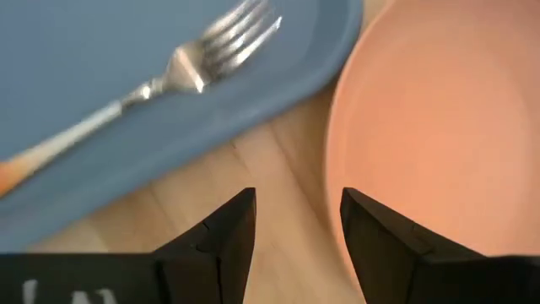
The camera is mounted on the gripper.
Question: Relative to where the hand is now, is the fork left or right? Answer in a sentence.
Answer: The fork lies to the gripper's left.

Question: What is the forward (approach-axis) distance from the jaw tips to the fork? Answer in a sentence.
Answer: The approach-axis offset between the TCP and the fork is 92 mm.

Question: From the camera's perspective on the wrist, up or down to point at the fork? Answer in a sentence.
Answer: In the wrist camera image, pointing straight at the fork requires the gripper to move up.

